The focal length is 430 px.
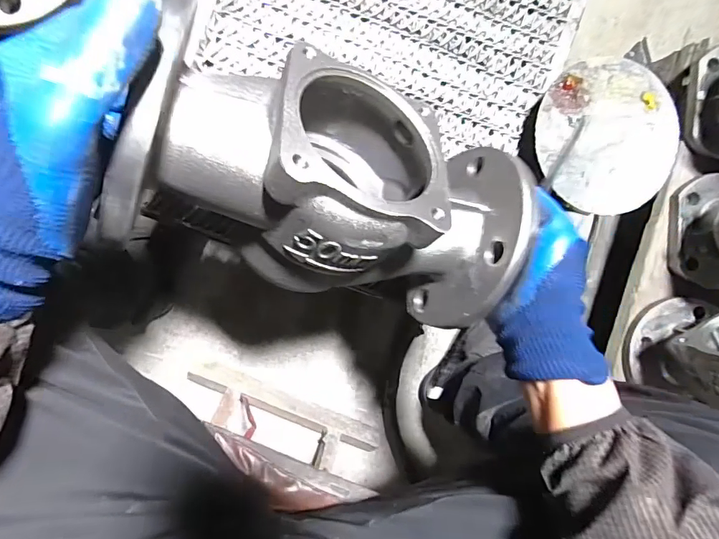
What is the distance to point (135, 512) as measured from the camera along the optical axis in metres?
0.28

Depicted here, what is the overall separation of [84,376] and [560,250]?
1.108 feet

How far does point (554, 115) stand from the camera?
0.46 meters

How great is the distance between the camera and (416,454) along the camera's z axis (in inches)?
28.08

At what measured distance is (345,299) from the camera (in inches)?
26.88

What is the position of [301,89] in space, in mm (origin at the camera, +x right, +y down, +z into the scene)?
(-36, -110, 259)

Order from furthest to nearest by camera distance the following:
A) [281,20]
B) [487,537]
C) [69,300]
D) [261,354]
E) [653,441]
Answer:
[261,354]
[281,20]
[69,300]
[487,537]
[653,441]

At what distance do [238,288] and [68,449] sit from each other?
396 millimetres

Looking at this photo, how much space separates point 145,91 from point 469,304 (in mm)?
260

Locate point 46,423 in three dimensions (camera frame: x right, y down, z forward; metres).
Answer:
(-0.197, 0.097, 0.258)

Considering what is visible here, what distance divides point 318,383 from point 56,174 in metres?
0.57

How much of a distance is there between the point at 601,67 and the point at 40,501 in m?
0.62

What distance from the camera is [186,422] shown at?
14.85 inches

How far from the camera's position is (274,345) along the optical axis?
2.214 feet

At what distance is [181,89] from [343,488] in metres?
0.43

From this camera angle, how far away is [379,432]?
0.70 m

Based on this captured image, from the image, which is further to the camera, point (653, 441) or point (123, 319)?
point (123, 319)

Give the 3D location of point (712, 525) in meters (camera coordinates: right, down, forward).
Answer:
(0.192, 0.139, 0.241)

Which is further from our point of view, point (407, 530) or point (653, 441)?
point (407, 530)

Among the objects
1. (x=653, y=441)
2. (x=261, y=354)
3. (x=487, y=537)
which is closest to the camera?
(x=653, y=441)

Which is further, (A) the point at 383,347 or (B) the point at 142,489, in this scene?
(A) the point at 383,347

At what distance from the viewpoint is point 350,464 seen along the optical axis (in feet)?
2.29

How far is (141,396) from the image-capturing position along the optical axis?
0.33m
